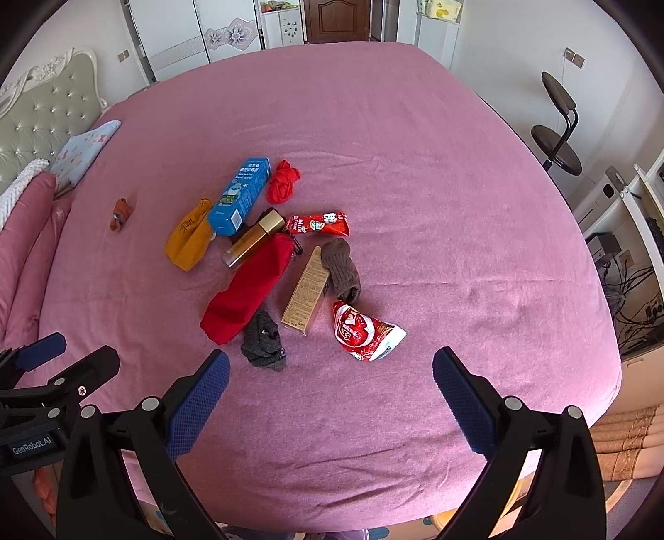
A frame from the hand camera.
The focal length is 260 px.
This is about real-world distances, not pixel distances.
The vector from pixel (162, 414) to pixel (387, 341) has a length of 11 in.
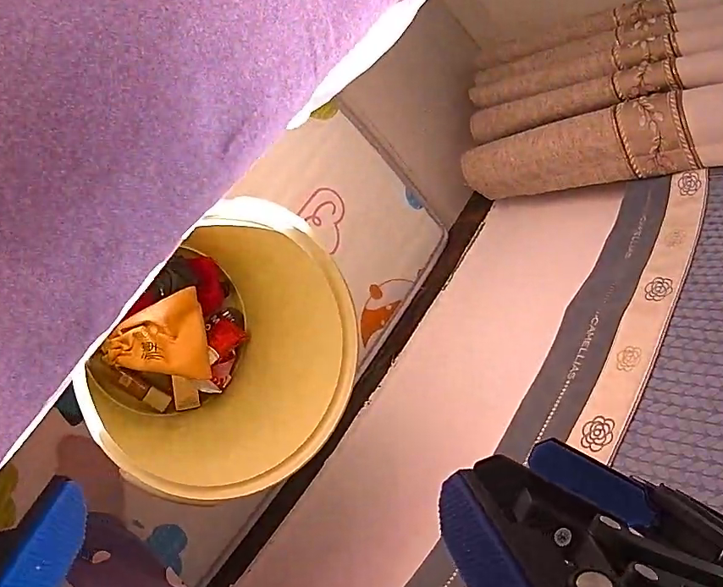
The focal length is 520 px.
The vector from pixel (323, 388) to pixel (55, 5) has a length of 18 in.
